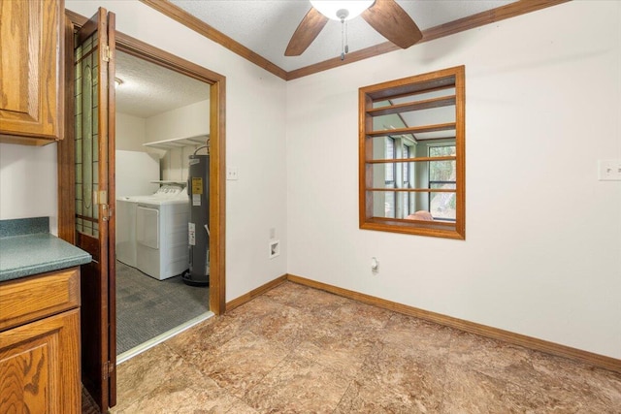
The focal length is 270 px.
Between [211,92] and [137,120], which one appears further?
[137,120]

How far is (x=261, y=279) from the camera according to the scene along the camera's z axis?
2.76m

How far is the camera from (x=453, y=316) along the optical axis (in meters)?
2.16

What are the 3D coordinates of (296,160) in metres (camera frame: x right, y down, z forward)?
(-0.16, -0.52, 2.99)

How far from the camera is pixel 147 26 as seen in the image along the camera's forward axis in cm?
178

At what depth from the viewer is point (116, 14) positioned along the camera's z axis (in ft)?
5.34

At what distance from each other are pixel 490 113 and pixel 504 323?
60.7 inches

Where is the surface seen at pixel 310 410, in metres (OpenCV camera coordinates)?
(0.00, 1.02, 1.34)

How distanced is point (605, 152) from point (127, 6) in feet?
10.2

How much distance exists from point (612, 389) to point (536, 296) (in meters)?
0.56

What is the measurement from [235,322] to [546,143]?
8.61 ft

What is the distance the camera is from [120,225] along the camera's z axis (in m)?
3.73

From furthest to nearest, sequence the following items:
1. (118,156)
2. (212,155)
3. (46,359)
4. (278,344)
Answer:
(118,156), (212,155), (278,344), (46,359)

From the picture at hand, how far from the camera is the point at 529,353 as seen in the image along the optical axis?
5.96ft

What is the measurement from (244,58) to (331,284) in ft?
7.70

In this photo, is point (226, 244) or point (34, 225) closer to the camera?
point (34, 225)

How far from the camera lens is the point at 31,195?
1.38 metres

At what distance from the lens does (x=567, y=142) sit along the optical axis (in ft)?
5.76

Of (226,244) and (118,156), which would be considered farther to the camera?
(118,156)

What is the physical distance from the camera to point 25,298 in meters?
0.92

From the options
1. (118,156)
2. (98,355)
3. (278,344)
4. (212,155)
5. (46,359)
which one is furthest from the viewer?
(118,156)

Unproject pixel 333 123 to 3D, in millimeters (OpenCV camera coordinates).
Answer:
(230, -842, 2715)

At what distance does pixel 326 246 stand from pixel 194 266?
151 centimetres
